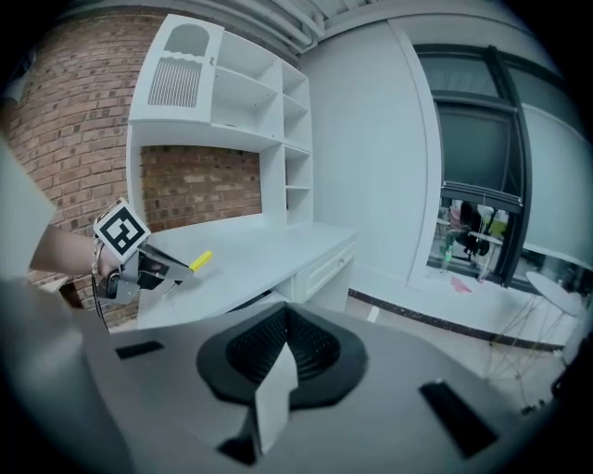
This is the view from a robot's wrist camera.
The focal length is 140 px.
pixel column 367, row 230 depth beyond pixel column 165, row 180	48.3 centimetres
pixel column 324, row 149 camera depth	107.2 centimetres
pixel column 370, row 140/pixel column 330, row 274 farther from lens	pixel column 370, row 140
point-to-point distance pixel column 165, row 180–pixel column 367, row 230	135.3 centimetres
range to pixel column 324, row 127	100.6 centimetres
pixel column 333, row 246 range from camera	55.7 centimetres
